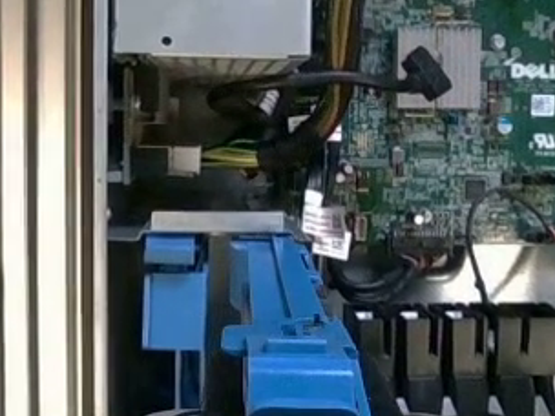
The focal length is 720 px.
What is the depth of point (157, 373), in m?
0.263
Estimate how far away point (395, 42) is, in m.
0.373
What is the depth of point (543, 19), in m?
0.381
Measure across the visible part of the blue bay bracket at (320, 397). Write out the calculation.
Real size: about 2.0 cm
Edges: (247, 411), (366, 390)
Size in pixels = sqrt((366 - 247)^2 + (411 - 390)^2) = 121 px
